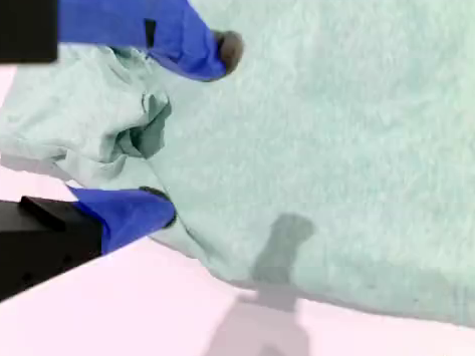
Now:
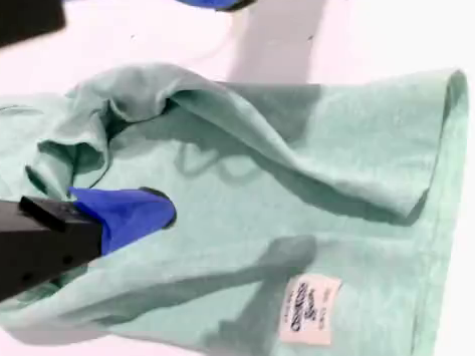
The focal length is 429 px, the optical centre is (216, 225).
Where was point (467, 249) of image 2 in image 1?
out of view
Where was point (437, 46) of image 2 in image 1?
out of view
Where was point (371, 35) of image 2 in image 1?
out of view
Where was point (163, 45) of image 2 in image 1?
out of view
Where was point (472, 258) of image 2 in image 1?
out of view
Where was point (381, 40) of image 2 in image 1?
out of view
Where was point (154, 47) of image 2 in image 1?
out of view
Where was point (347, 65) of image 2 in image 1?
out of view
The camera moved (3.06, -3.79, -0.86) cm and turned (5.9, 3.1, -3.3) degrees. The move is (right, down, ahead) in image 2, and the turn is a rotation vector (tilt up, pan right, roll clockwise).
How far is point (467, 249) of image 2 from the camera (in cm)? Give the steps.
In image 1: out of view, so can't triangulate
Depth by eye ≈ 14.6 cm
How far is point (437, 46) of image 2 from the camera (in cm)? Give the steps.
In image 1: out of view, so can't triangulate
Depth by eye ≈ 17.4 cm
